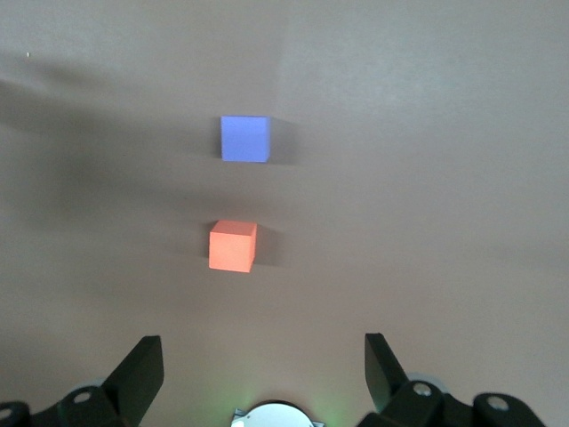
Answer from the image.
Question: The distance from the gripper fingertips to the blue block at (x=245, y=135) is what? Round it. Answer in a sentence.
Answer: Right now, the blue block at (x=245, y=135) is 0.35 meters from the gripper tips.

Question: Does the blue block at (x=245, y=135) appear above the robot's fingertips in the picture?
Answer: Yes.

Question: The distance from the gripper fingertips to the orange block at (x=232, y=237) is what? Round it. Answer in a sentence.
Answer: Right now, the orange block at (x=232, y=237) is 0.36 meters from the gripper tips.

